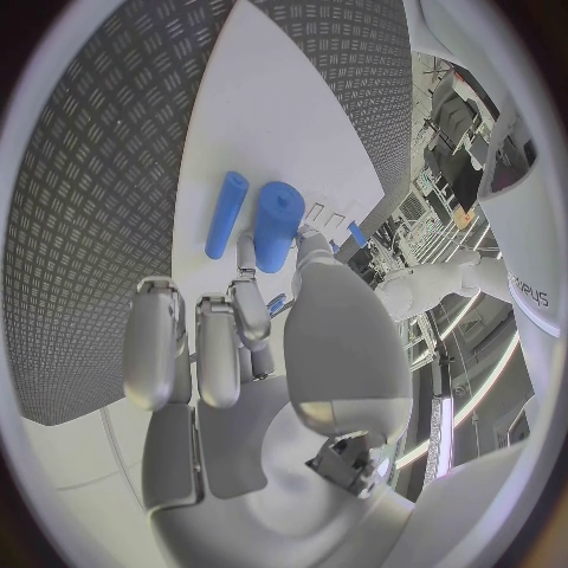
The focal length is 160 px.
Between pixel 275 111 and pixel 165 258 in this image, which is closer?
pixel 275 111

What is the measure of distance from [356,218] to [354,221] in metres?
0.021

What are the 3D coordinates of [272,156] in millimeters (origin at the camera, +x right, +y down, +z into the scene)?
(-4, -65, 90)

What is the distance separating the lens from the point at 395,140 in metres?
0.149

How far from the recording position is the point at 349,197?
0.199 m

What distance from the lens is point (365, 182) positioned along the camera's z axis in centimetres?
19.5

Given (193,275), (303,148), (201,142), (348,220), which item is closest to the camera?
(201,142)

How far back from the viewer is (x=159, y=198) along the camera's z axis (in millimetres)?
67

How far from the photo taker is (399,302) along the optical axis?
343mm

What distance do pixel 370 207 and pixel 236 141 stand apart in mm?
328

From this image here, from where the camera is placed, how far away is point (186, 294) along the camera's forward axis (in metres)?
0.139

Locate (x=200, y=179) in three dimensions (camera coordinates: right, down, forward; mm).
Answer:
(-43, -46, 73)

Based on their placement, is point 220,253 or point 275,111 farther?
point 220,253

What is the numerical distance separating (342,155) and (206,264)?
14.9 cm

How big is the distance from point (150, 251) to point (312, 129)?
0.424 feet

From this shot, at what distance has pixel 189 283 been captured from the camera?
0.132 meters

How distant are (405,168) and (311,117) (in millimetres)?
350

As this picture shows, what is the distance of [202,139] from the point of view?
5.8 cm

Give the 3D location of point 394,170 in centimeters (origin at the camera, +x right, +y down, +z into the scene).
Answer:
(22.7, -17.7, 23.2)

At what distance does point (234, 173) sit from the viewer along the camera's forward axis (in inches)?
3.11

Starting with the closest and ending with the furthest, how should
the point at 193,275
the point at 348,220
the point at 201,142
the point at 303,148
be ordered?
the point at 201,142 → the point at 303,148 → the point at 193,275 → the point at 348,220

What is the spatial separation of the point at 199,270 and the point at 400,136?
0.953ft

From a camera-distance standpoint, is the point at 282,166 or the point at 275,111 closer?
the point at 275,111
